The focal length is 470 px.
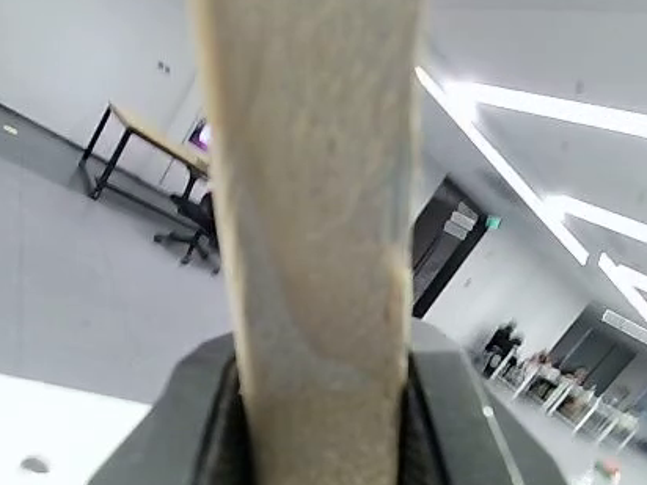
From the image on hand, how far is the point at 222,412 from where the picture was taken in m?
0.063

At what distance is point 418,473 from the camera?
0.203 ft

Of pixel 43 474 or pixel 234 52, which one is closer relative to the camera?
pixel 234 52

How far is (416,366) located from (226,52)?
4.9cm

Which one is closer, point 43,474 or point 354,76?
point 354,76

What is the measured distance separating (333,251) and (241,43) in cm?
2.6

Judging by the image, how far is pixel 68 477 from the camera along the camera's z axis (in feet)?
1.444

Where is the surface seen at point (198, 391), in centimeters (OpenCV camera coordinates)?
(-1.8, 2.2, 6.6)

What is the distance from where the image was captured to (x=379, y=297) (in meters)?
0.065

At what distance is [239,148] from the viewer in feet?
0.197

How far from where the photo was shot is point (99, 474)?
0.174ft

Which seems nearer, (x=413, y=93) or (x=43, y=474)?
(x=413, y=93)

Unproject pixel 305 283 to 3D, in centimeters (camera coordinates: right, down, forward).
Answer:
(-0.2, 0.6, 6.4)

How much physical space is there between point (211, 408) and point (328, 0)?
5.2 cm

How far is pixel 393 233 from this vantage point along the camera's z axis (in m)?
0.063

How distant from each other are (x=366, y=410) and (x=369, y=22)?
0.050 m

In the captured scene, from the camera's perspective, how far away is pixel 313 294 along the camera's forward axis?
64 mm

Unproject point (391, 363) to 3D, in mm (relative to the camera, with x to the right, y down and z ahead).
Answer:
(10, 17, 67)

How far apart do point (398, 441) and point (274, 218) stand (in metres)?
0.038

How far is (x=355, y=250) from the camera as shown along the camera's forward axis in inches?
2.50
